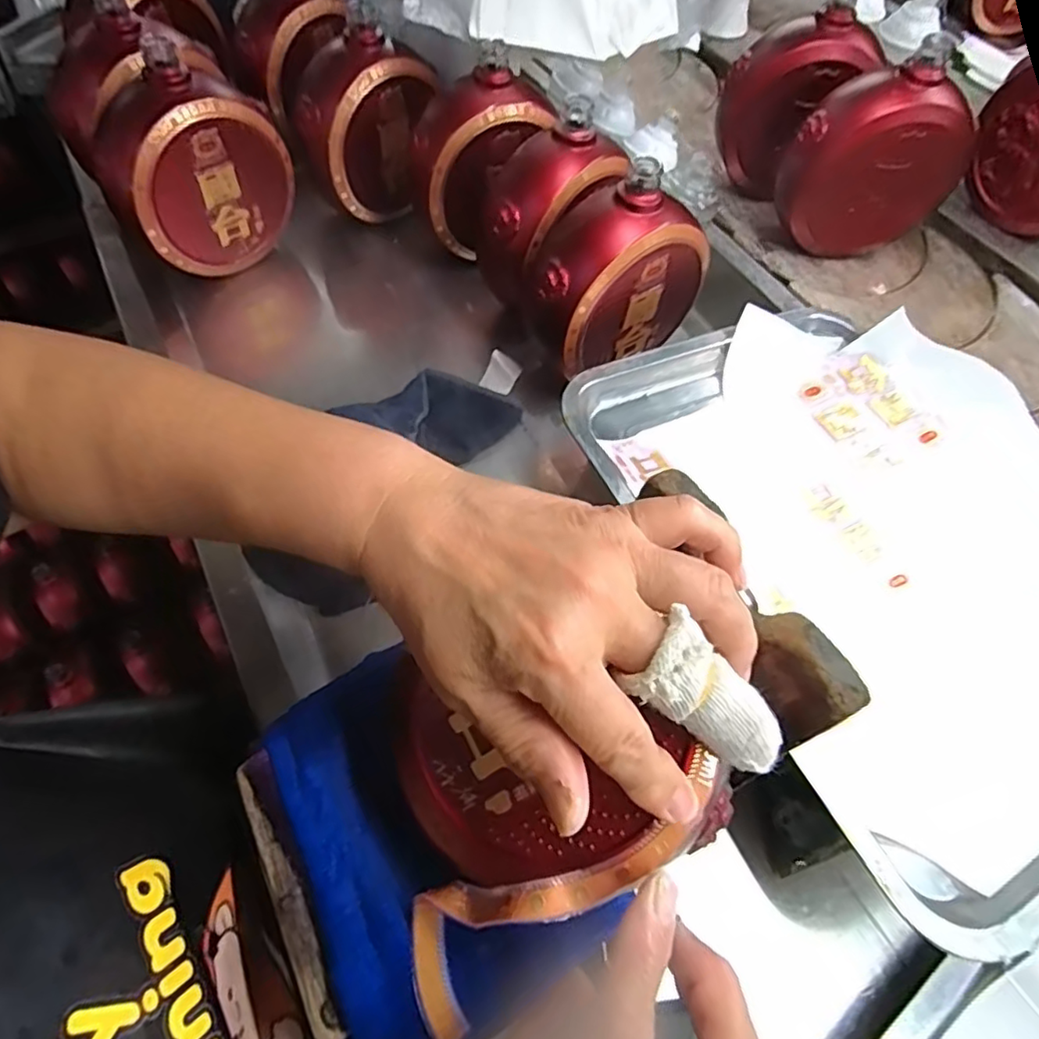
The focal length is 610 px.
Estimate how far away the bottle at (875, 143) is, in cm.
50.6
